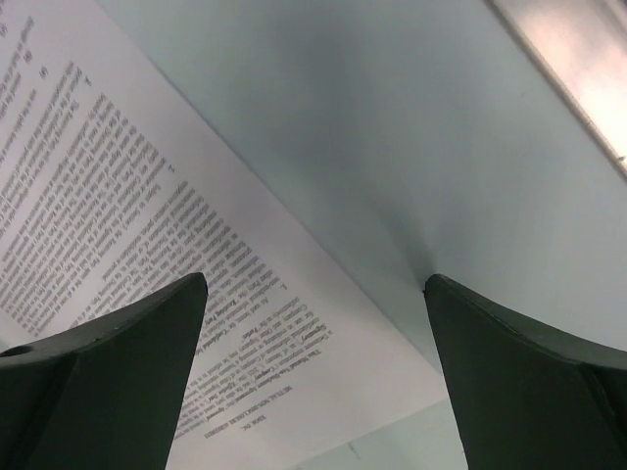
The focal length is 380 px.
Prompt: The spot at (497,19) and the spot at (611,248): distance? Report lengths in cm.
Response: 8.0 centimetres.

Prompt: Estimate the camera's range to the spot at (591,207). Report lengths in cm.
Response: 11.9 centimetres.

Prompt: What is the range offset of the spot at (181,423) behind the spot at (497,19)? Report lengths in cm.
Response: 13.9 centimetres.

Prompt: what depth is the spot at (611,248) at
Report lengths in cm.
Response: 12.2 centimetres.

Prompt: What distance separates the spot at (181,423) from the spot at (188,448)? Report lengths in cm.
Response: 2.8 centimetres.

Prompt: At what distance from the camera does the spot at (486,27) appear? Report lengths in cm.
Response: 10.2 centimetres.

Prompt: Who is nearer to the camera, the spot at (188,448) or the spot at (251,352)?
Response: The spot at (251,352).

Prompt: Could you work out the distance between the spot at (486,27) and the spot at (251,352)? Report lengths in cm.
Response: 16.3 centimetres.

